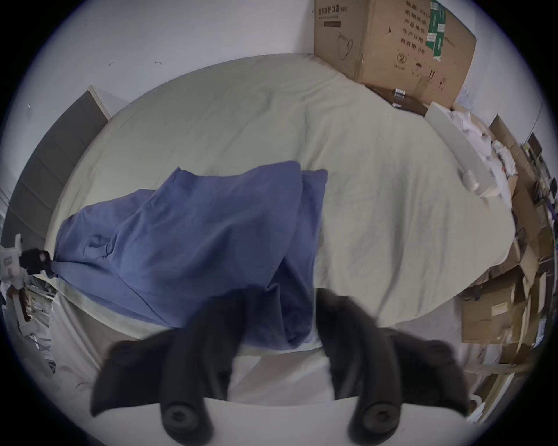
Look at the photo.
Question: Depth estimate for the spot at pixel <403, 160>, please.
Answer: about 20.6 centimetres

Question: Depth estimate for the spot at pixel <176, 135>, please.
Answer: about 26.0 centimetres

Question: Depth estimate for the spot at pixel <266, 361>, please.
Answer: about 12.1 centimetres

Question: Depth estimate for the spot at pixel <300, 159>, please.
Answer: about 20.6 centimetres

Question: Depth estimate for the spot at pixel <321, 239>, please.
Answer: about 16.2 centimetres

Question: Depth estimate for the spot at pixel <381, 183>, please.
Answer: about 18.8 centimetres

